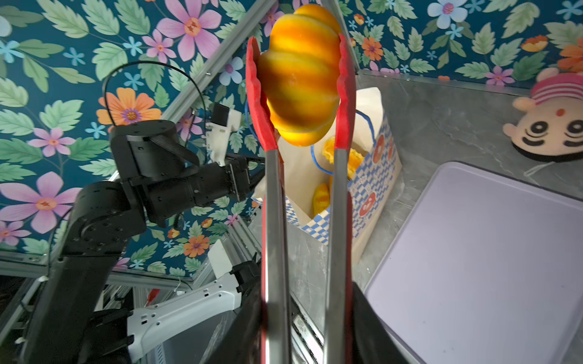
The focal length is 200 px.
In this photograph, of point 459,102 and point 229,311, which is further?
point 229,311

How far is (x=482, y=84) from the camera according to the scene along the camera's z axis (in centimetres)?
55.1

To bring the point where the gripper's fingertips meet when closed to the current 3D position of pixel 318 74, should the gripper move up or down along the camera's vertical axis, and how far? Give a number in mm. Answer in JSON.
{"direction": "up", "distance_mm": 103}

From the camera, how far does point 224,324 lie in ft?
2.01

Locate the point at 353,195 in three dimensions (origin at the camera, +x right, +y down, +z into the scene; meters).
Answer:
(0.086, 0.032, 0.357)

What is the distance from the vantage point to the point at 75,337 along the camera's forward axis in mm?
268

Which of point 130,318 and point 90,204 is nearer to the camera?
point 90,204

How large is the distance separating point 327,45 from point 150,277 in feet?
2.78

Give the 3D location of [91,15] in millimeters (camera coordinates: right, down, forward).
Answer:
(-423, -297, 404)

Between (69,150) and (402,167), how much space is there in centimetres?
79.8

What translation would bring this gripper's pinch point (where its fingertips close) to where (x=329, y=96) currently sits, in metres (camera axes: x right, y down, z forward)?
(0.015, -0.093, 0.023)

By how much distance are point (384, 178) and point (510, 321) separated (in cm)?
29.9

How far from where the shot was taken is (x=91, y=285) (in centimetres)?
25.3

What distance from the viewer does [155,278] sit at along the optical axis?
2.212ft

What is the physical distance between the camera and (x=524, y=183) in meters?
0.41

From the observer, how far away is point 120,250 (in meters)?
0.26

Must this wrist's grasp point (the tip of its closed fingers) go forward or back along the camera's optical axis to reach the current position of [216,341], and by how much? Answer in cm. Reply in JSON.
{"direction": "back", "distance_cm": 3.6}

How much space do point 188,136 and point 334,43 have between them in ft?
1.97

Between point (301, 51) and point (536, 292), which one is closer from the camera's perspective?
point (301, 51)

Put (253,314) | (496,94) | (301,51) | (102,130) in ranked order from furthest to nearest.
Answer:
(496,94)
(102,130)
(301,51)
(253,314)

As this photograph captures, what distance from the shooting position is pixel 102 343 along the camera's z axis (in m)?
0.33

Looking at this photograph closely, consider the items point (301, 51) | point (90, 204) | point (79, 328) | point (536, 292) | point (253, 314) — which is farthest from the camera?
point (536, 292)

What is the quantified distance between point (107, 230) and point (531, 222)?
2.184 ft

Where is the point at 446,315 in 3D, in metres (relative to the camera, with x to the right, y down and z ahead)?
(0.263, 0.245, 0.381)

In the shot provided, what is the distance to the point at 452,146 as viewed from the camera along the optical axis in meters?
0.51

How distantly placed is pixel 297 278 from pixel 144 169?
457mm

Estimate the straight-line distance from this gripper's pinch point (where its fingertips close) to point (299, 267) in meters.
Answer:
0.52
